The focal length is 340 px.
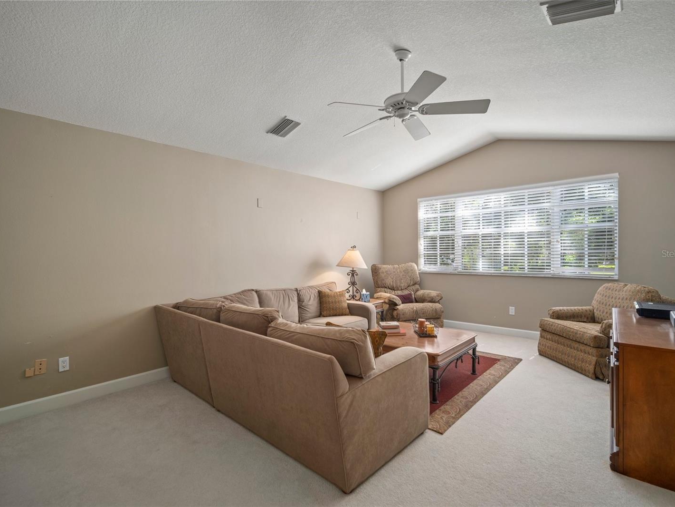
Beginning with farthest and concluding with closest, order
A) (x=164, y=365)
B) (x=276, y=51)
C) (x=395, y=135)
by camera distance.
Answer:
(x=395, y=135) > (x=164, y=365) > (x=276, y=51)

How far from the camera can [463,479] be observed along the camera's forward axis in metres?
1.99

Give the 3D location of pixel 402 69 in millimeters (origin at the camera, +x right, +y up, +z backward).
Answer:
(489, 1401, -2650)

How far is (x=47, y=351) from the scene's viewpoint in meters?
2.82

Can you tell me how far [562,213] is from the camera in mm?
4839

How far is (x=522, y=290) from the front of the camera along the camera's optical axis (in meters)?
5.16

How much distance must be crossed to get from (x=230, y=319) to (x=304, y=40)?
6.86ft

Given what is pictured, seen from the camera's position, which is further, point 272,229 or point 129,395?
point 272,229

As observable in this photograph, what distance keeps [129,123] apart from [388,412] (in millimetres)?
3268

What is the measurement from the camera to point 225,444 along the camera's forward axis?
7.58ft

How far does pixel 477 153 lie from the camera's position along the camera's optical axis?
18.1 ft

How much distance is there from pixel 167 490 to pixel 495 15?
3.46 m

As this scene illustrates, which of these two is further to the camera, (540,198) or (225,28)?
(540,198)

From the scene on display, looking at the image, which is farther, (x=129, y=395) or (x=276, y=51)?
(x=129, y=395)

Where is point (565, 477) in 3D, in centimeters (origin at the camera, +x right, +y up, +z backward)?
(129, -127, -202)

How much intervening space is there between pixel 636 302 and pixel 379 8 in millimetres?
3296

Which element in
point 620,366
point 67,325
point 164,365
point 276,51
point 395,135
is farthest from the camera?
point 395,135

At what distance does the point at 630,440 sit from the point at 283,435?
197 centimetres

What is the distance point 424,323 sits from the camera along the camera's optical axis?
3701 millimetres

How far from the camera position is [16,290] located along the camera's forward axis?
2679mm

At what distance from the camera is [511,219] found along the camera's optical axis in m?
5.28

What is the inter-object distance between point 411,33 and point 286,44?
0.88m

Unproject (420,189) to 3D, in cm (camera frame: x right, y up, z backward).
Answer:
(146, 114, -617)
